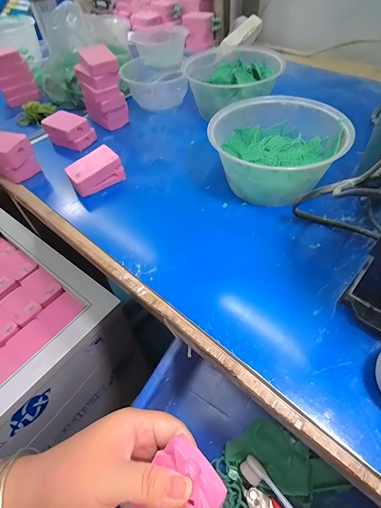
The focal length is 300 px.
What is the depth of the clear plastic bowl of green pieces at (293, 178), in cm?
39.3
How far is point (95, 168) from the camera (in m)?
0.410
